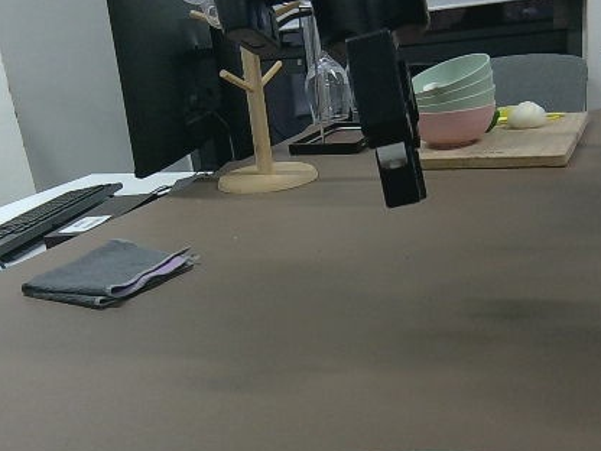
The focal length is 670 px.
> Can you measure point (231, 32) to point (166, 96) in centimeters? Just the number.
64.1
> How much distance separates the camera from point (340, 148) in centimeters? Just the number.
114.6
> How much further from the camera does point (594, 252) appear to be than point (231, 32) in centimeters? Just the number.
10.9
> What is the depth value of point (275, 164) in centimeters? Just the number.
106.9
